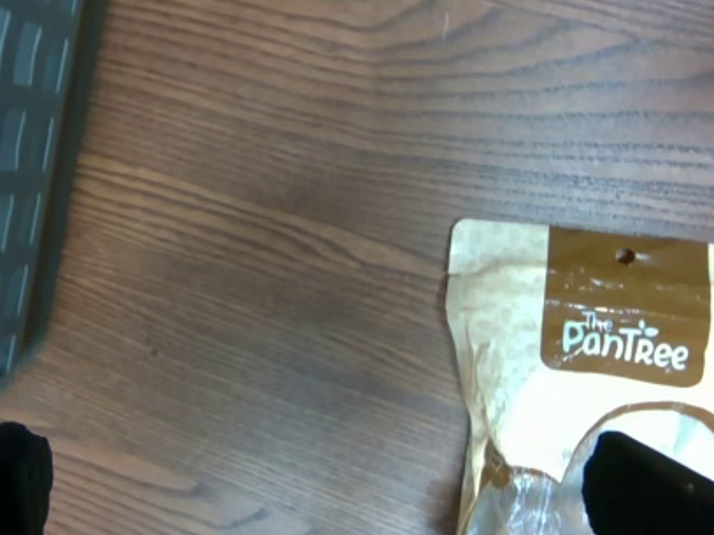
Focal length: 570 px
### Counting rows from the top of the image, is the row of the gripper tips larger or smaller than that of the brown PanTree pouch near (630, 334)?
The row number is larger for the gripper tips.

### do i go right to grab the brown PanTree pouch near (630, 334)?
Yes.

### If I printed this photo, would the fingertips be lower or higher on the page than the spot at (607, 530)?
In the photo, the fingertips appear higher than the spot at (607, 530).

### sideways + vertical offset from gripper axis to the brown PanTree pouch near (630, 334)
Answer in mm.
Move the gripper 140 mm right and 68 mm down.

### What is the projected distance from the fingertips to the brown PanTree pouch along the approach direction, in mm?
Around 137 mm forward.

